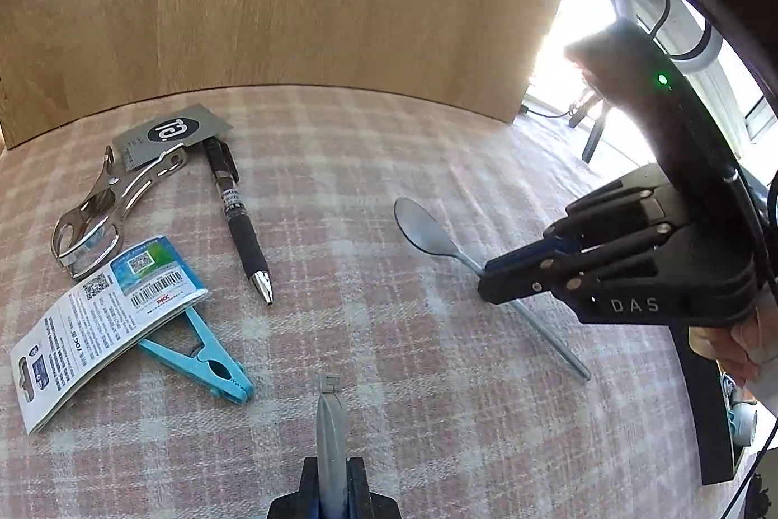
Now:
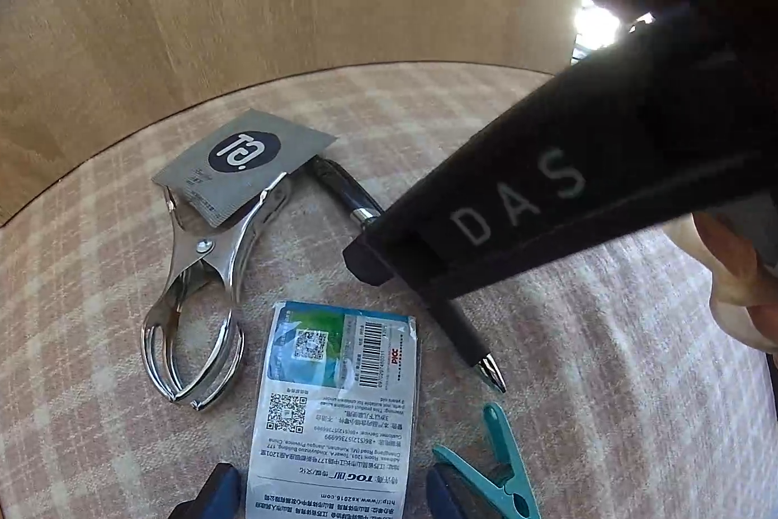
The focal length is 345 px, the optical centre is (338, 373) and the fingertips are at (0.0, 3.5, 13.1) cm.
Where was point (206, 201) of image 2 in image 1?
[130, 156]
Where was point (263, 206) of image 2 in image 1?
[159, 163]
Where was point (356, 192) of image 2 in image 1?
[226, 164]
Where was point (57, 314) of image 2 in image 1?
[20, 211]
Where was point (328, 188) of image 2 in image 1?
[208, 158]
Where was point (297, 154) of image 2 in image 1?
[203, 135]
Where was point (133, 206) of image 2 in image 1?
[95, 154]
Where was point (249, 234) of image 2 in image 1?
[144, 179]
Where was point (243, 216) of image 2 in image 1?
[144, 167]
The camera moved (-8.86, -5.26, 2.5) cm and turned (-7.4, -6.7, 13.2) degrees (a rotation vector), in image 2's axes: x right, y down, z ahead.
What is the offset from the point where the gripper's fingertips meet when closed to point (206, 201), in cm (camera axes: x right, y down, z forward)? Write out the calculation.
In image 1: (130, 156)
Lens distortion: too large to triangulate
Depth ≈ 13.9 cm
Right of the camera ≈ -6.2 cm
Down from the camera ≈ -8.1 cm
Offset = (right, down, depth) − fingertips = (-6.2, -8.1, 13.9) − (0.0, 3.5, 13.1) = (-6.2, -11.6, 0.8) cm
Between the fingers? no
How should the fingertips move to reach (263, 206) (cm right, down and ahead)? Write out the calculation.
In image 1: (159, 163)
Lens distortion: too large to triangulate
Depth ≈ 14.0 cm
Right of the camera ≈ -3.4 cm
Down from the camera ≈ -7.5 cm
Offset = (right, down, depth) − fingertips = (-3.4, -7.5, 14.0) − (0.0, 3.5, 13.1) = (-3.4, -11.0, 0.9) cm
Between the fingers? no
